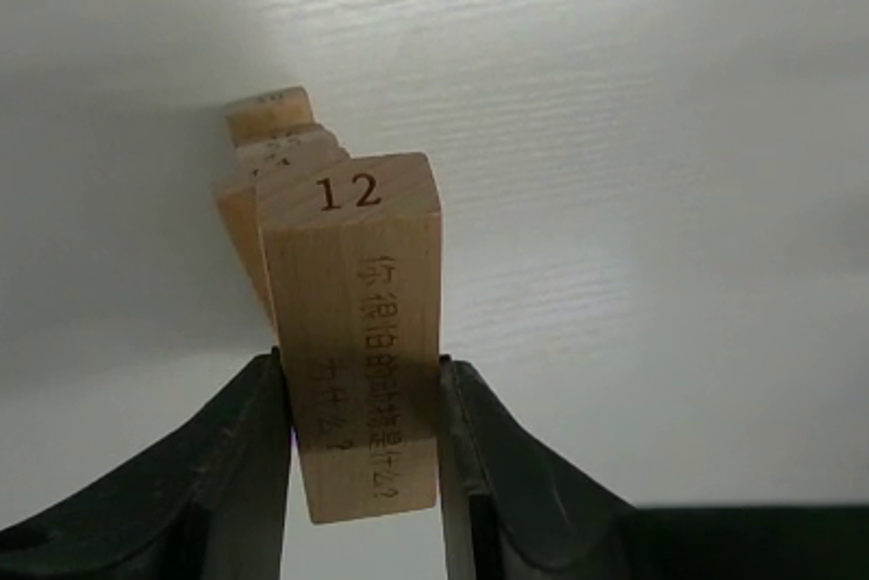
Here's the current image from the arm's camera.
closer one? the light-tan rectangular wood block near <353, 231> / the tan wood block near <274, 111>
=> The light-tan rectangular wood block.
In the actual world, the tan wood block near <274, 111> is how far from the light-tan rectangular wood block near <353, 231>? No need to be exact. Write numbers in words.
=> Fourteen centimetres.
